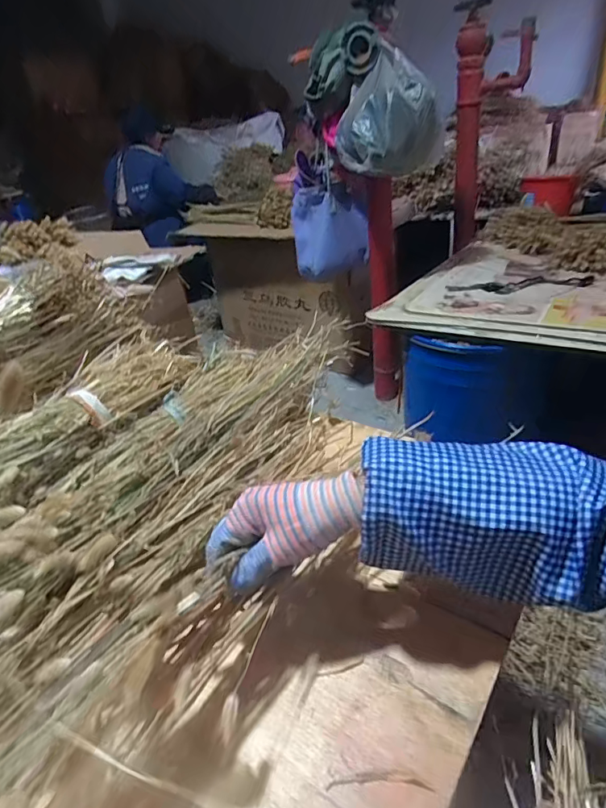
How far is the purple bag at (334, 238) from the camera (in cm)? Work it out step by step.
Endpoints: (321, 187), (321, 279)
Real span: about 30.0 cm
Span in pixels = 279 - 187 = 92 px
Focal length: about 490 px
Distance = focal length * real span / span in pixels = 490 * 30.0 / 92 = 159.8 cm
